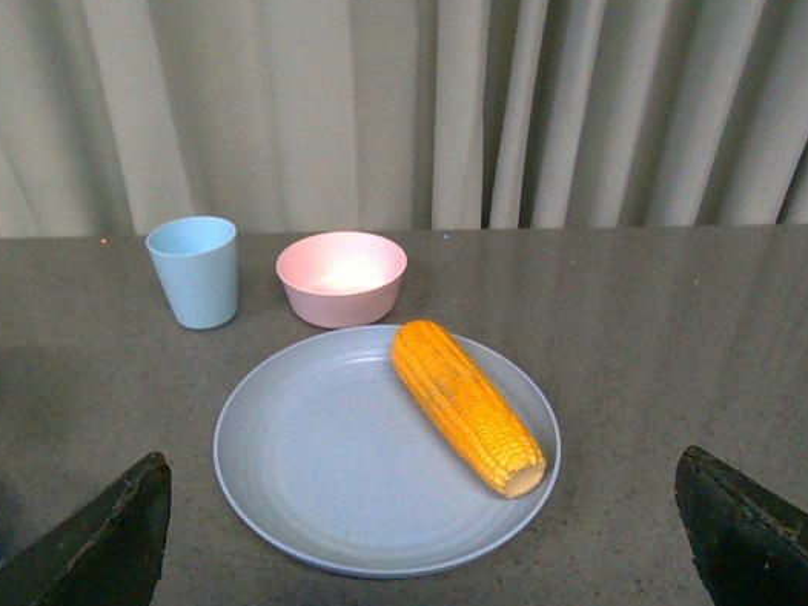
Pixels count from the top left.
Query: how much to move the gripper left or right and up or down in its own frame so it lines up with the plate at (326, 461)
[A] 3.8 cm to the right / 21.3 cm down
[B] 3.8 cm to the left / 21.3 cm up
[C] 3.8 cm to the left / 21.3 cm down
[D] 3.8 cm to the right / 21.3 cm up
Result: C
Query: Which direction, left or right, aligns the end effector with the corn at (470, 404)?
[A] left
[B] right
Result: B
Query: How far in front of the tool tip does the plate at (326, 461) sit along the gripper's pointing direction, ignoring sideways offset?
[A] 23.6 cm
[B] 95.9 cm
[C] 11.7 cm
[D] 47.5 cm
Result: A
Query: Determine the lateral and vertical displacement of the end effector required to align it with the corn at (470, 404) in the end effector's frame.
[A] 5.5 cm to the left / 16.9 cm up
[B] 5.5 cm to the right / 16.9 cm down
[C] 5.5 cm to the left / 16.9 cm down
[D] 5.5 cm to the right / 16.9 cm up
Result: B
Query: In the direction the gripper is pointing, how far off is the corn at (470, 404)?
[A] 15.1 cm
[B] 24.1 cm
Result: B
